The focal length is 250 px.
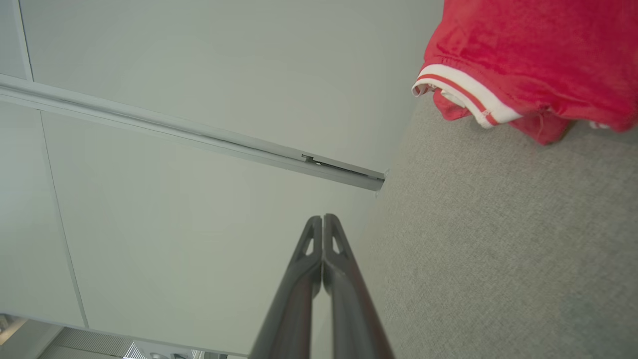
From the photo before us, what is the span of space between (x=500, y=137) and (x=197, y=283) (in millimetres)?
1068

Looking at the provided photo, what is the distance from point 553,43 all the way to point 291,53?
0.610m

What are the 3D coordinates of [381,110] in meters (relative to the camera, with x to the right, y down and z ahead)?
(0.185, -0.248, 0.690)

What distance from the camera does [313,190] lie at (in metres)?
0.806

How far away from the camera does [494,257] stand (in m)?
0.172

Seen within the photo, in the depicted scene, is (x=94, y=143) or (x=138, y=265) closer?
(x=94, y=143)

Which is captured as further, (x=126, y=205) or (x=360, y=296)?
(x=126, y=205)

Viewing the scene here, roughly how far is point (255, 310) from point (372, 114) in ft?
3.000

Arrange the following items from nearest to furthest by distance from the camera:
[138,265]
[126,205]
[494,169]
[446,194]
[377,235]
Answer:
[494,169]
[446,194]
[377,235]
[126,205]
[138,265]

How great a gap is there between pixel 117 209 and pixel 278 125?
609 mm

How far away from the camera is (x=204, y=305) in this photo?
1.029 metres

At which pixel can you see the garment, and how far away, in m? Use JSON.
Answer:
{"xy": [538, 55], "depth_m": 0.131}

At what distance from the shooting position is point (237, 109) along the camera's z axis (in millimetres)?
687

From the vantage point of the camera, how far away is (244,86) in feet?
2.160

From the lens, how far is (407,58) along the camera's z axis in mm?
629

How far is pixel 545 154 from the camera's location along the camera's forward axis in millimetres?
154

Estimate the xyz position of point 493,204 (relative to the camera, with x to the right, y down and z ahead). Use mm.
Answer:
(137, 5, 184)

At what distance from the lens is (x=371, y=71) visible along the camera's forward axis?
2.110 feet
